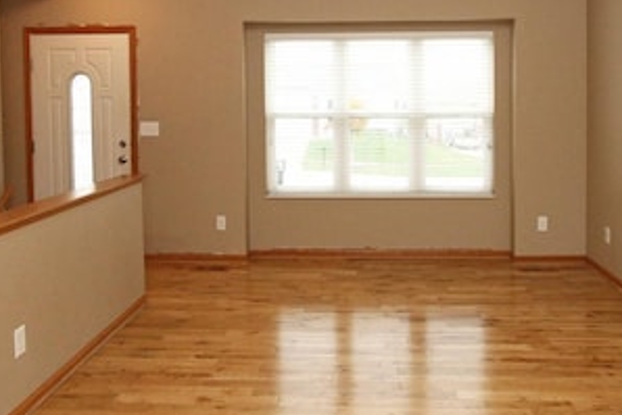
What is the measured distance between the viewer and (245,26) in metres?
5.75

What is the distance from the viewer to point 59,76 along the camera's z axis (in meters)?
5.64

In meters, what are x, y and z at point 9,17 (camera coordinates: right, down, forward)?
(-2.60, -1.64, 5.60)

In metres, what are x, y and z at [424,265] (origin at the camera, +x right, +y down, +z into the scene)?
(0.94, 0.47, 5.79)

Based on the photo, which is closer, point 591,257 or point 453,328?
point 453,328

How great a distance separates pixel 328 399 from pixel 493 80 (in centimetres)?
367

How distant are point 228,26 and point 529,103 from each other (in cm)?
259

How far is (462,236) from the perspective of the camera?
6.06 m

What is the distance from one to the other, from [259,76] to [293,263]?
166cm

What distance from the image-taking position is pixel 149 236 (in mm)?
5905

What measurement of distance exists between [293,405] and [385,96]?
11.4 ft

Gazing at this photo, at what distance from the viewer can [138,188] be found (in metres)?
4.58

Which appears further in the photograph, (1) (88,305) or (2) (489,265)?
(2) (489,265)

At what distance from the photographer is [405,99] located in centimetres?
595

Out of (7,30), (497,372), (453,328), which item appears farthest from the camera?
(7,30)

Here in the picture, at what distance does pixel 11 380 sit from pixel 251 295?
2.21m

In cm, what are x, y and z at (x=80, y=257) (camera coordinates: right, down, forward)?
(-123, 26, 360)

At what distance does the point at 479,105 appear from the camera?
596 cm

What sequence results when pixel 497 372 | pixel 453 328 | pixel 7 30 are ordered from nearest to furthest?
pixel 497 372 → pixel 453 328 → pixel 7 30

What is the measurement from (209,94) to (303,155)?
3.30ft

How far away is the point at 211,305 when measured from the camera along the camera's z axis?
15.3 ft

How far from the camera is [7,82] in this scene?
18.5 feet

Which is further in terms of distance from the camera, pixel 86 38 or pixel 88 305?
pixel 86 38
